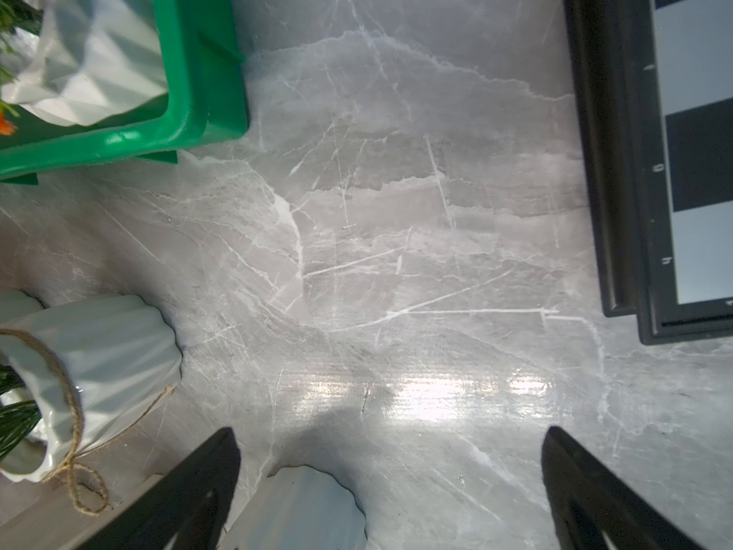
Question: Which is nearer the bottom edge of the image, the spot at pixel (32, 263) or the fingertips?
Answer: The fingertips.

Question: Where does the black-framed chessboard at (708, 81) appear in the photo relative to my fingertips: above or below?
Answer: Above.

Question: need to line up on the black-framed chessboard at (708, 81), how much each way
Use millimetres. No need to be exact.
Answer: 118 millimetres to the right, then 95 millimetres up.

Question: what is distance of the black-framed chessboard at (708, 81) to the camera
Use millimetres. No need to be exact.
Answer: 115 millimetres.

